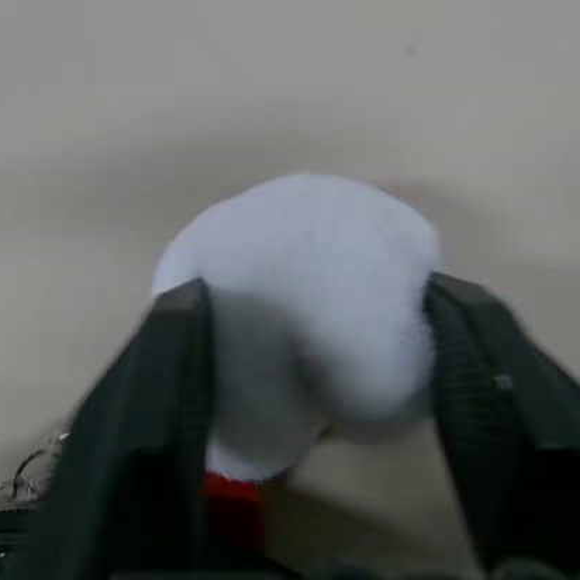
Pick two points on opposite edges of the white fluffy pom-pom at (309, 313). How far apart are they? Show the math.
True size ≈ 4.4 cm
Edges: (268, 182), (347, 435)
Size in the image = √((347 - 268)² + (435 - 182)²) = 265 px
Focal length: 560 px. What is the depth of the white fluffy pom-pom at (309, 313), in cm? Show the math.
Distance = focal length · true size / size in the image = 560 · 4.4 / 265 = 9.3 cm
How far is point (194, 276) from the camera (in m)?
0.092
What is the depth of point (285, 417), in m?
0.088
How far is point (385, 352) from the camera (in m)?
0.083
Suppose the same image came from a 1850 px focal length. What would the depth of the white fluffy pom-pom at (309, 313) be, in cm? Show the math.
Distance = focal length · true size / size in the image = 1850 · 4.4 / 265 = 30.7 cm
